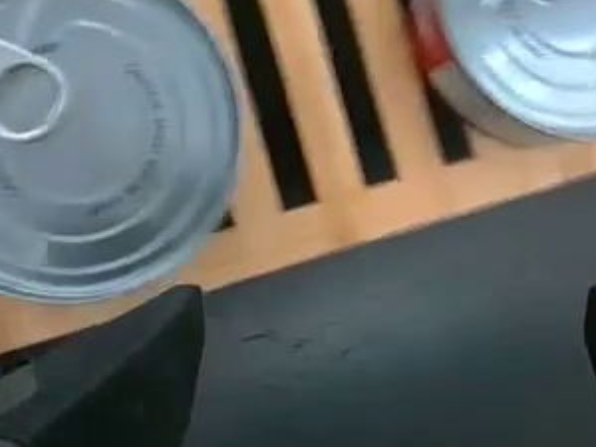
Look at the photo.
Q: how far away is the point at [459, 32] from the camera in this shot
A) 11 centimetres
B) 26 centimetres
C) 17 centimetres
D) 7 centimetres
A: C
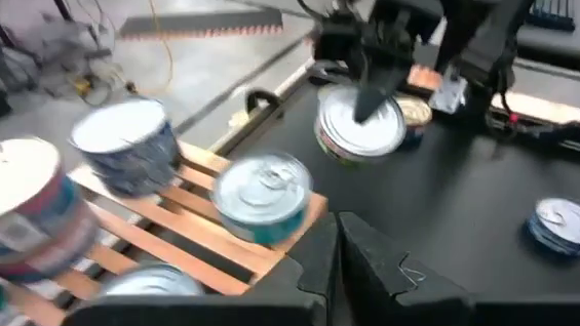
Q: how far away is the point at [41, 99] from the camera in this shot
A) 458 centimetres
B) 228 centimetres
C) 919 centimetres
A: B
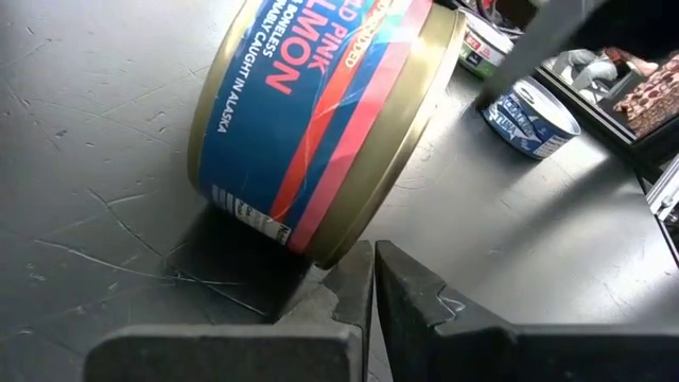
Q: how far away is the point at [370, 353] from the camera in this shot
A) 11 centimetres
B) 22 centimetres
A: A
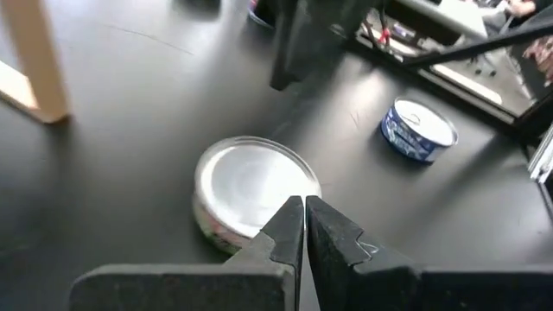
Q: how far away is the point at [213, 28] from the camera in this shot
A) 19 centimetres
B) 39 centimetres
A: B
